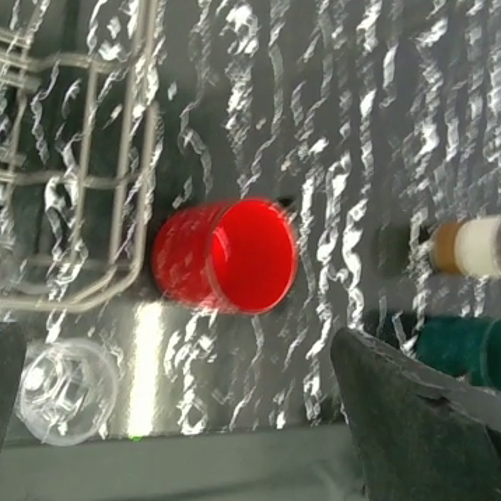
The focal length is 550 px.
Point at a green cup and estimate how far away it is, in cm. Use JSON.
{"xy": [477, 347], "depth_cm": 60.7}
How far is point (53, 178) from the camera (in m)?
0.409
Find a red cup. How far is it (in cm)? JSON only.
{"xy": [226, 256], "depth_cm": 48.9}
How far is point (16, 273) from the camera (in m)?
0.393
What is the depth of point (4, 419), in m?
0.134
